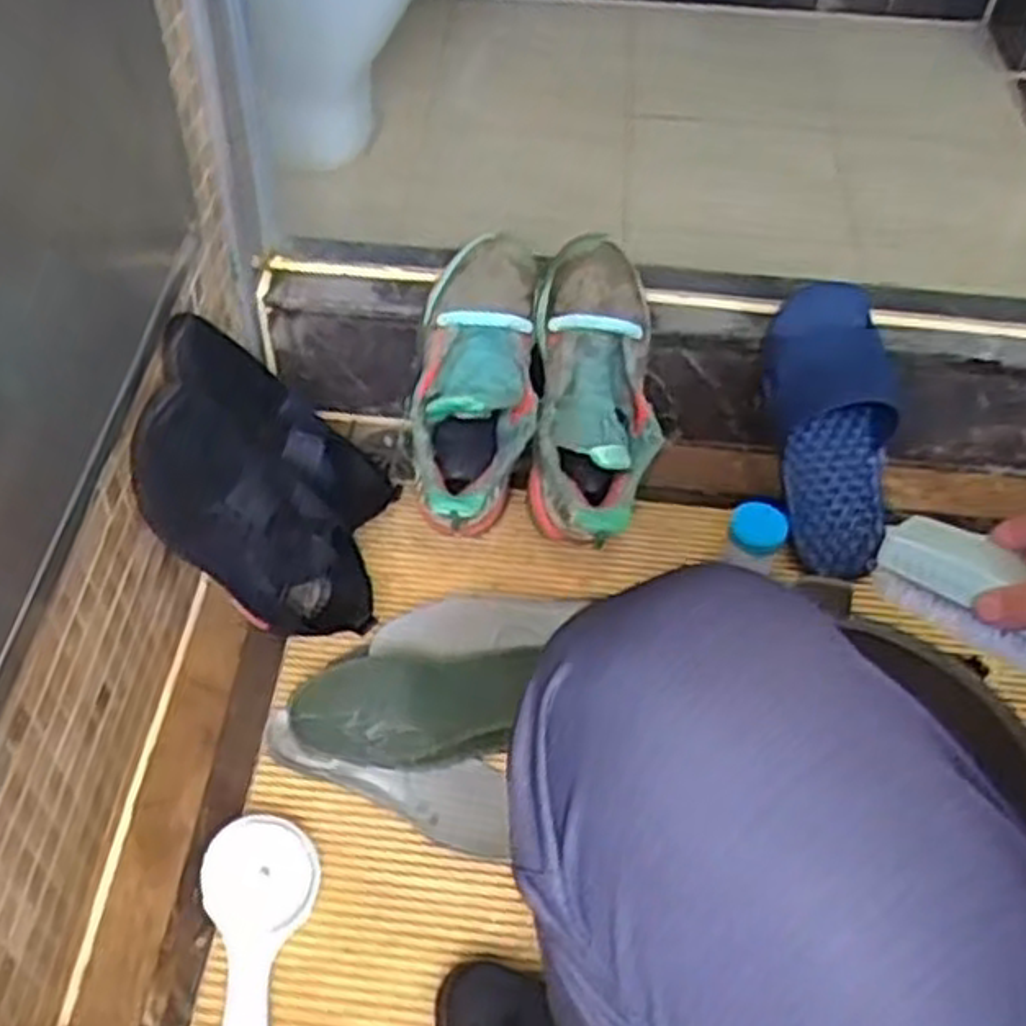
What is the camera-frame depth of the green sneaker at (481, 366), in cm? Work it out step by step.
Opposite edges: (477, 238), (474, 536)
Physical size parallel to the image plane ≈ 27.2 cm
Size in pixels = sqrt((477 - 474)^2 + (536 - 238)^2) = 298 px
Focal length ≈ 1060 px
Distance from the camera = focal length * physical size / size in pixels = 1060 * 27.2 / 298 = 96.8 cm
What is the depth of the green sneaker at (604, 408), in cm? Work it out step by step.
Opposite edges: (606, 236), (592, 544)
Physical size parallel to the image plane ≈ 27.8 cm
Size in pixels = sqrt((606 - 592)^2 + (544 - 236)^2) = 308 px
Distance from the camera = focal length * physical size / size in pixels = 1060 * 27.8 / 308 = 95.7 cm
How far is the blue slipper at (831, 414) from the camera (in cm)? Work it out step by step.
Opposite edges: (831, 283), (831, 578)
Physical size parallel to the image plane ≈ 27.6 cm
Size in pixels = 578 - 283 = 295 px
Distance from the camera = focal length * physical size / size in pixels = 1060 * 27.6 / 295 = 99.2 cm
